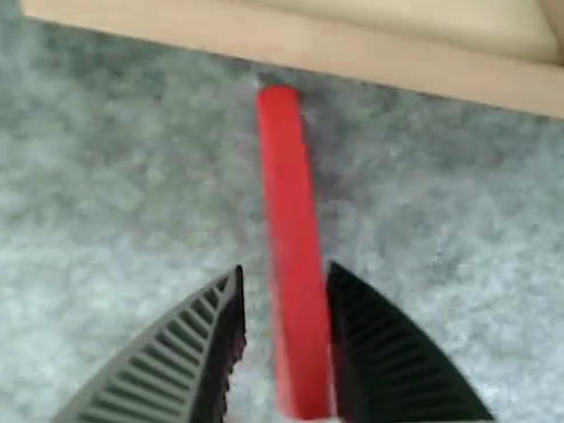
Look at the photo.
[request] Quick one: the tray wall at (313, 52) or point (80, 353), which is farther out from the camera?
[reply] point (80, 353)
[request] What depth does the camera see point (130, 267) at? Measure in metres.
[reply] about 0.138 m
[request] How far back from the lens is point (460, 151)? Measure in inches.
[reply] about 4.9 in
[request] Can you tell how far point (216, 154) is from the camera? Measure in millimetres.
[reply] about 124 mm
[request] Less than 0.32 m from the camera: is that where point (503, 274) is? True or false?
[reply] true
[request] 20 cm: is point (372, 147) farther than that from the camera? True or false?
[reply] false
